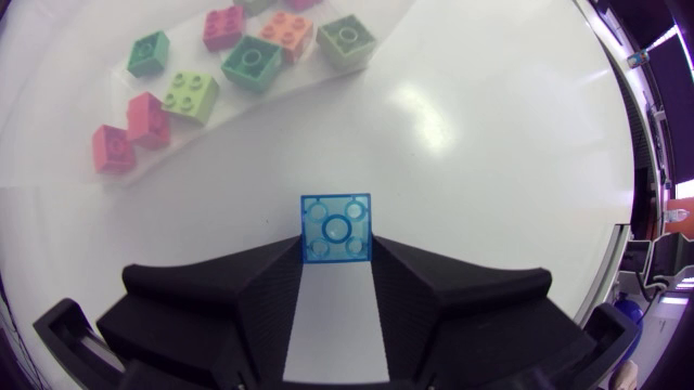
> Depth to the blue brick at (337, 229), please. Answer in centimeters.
About 10.5 cm.
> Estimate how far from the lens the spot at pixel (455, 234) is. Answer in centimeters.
About 16.6 cm.
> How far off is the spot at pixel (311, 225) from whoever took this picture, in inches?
About 4.1 in.
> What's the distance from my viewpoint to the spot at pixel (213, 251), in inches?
About 5.8 in.
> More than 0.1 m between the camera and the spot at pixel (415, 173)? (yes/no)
Yes.
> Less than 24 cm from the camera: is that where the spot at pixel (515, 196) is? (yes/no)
Yes.
